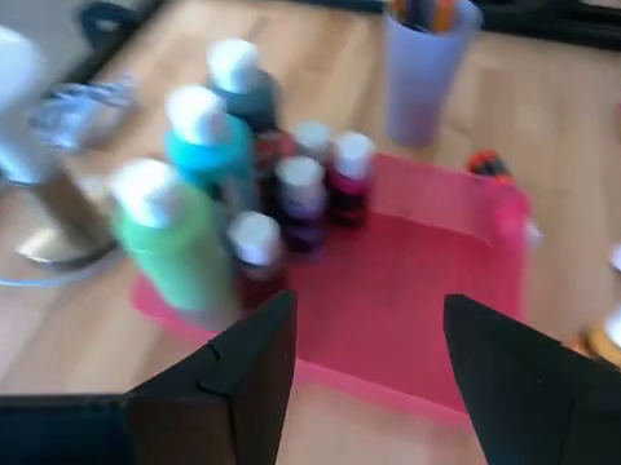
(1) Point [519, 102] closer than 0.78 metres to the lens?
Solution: yes
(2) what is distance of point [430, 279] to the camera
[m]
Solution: The depth is 0.353 metres.
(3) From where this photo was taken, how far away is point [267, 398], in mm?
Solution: Roughly 77 millimetres.
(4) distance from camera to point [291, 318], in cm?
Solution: About 9.4 centimetres.
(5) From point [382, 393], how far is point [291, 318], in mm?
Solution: roughly 230 millimetres
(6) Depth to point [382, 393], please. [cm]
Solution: 29.5 centimetres or so.
